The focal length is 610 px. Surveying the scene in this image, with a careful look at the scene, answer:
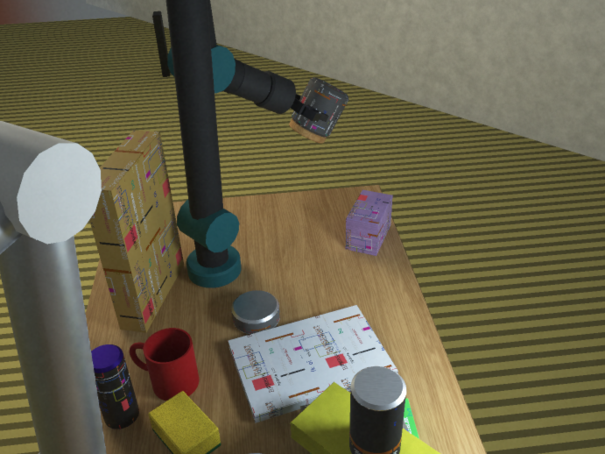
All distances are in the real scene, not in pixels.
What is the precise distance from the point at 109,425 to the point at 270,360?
0.264 meters

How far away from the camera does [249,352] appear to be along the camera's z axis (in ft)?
3.365

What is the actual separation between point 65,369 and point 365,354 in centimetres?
52.4

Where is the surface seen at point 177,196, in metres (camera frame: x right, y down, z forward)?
(-0.588, -0.142, 2.879)

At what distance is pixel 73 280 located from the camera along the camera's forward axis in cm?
59.9

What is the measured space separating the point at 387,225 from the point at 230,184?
1.748 meters

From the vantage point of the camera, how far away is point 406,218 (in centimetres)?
268.1

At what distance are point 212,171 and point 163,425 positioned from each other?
1.393ft

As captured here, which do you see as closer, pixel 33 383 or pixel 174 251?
pixel 33 383

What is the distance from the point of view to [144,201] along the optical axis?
3.388 feet

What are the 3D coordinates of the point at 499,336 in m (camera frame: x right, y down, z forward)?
(0.674, 0.376, 2.103)

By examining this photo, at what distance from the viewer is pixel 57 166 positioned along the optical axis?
522 mm

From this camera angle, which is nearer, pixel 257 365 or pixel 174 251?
pixel 257 365

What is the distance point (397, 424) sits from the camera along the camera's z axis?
0.736 meters

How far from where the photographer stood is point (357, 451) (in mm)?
773

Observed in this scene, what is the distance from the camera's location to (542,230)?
101.78 inches

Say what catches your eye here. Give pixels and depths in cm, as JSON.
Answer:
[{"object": "book", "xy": [305, 360], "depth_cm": 100.8}, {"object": "box", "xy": [369, 222], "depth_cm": 121.1}, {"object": "sponge", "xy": [185, 429], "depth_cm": 88.1}, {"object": "mug", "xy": [171, 372], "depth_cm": 93.3}]
